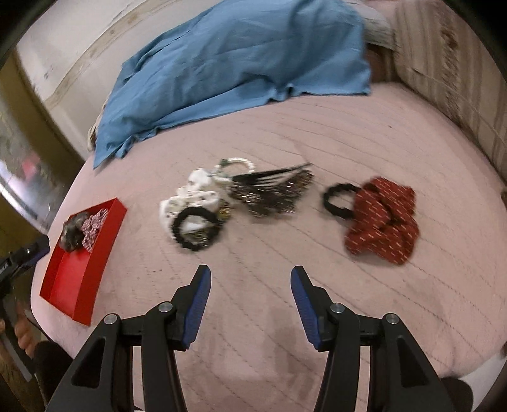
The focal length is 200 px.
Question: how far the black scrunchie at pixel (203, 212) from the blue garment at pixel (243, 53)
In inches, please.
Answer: 17.4 inches.

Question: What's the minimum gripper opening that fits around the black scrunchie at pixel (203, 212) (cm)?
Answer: 5.3 centimeters.

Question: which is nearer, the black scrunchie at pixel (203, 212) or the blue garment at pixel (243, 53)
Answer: The black scrunchie.

